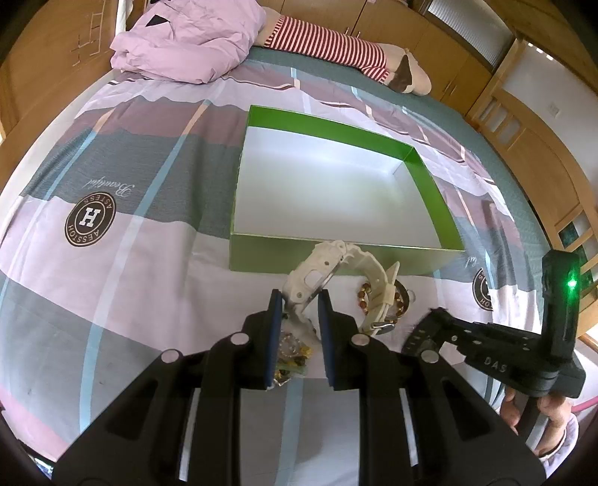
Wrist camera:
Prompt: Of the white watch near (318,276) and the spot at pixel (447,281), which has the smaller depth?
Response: the white watch near (318,276)

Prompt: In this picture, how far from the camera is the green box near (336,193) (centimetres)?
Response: 32.1 cm

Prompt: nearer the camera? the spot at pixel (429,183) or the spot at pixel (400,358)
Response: the spot at pixel (400,358)

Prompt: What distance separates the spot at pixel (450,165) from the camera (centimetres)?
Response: 52.7 cm

